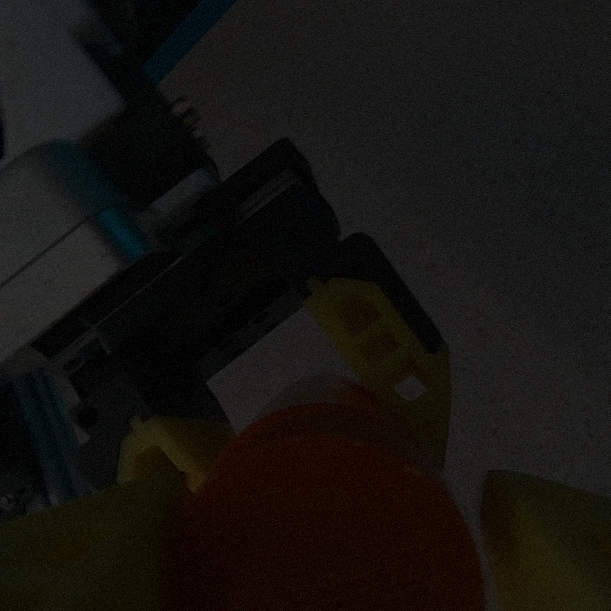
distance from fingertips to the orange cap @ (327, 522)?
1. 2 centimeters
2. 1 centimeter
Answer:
1.
